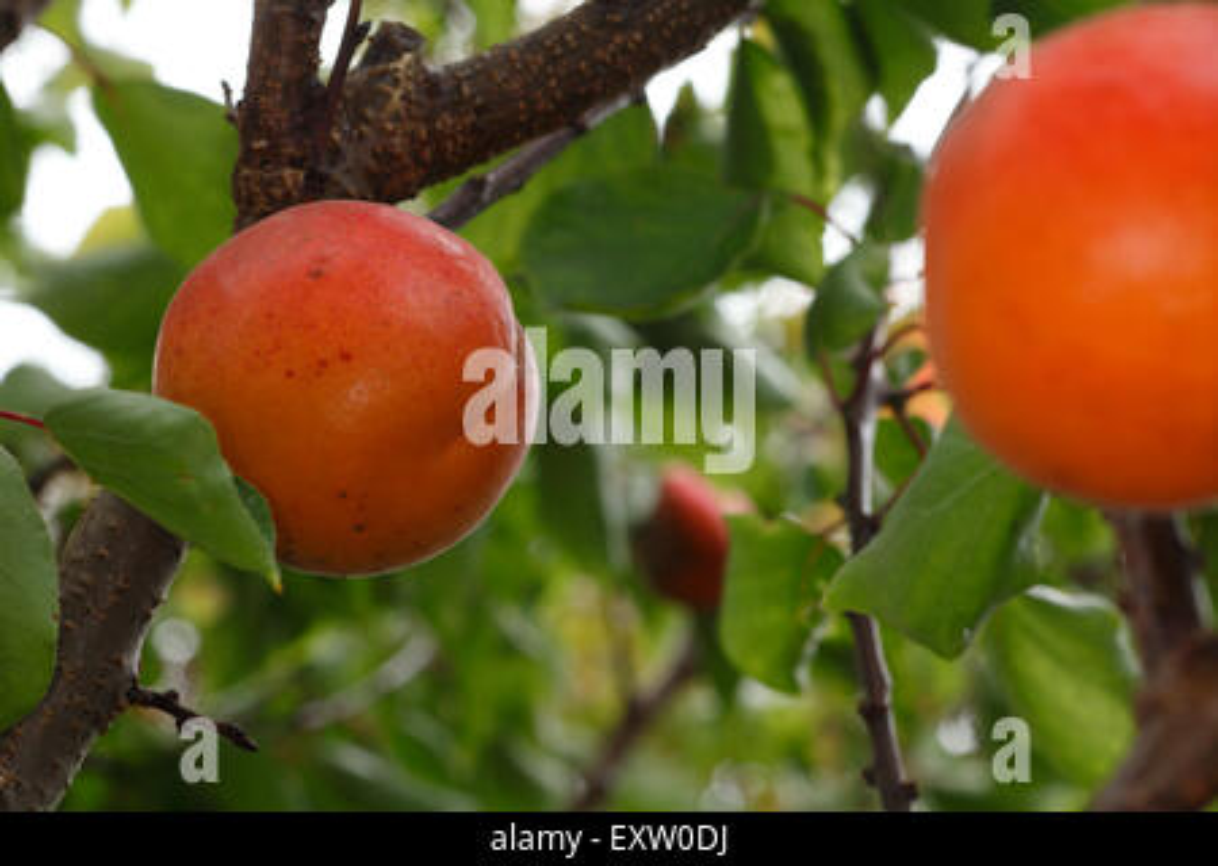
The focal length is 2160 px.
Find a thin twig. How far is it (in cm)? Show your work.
Location: (867, 626)
Opposite edges: (862, 345), (889, 810)
Span in pixels = √((889 - 862)² + (810 - 345)²) = 466 px
Physical span ≈ 7.8 cm
Distance from the camera = focal length · physical span / span in pixels = 2160 · 7.8 / 466 = 36.2 cm
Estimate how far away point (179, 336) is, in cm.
30.2
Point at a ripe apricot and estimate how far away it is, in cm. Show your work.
Location: (350, 380)
Opposite edges: (258, 223), (447, 545)
Span in pixels = √((447 - 258)² + (545 - 223)²) = 373 px
Physical span ≈ 5.2 cm
Distance from the camera = focal length · physical span / span in pixels = 2160 · 5.2 / 373 = 30.1 cm
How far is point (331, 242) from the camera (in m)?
0.300
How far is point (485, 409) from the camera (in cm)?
30.6
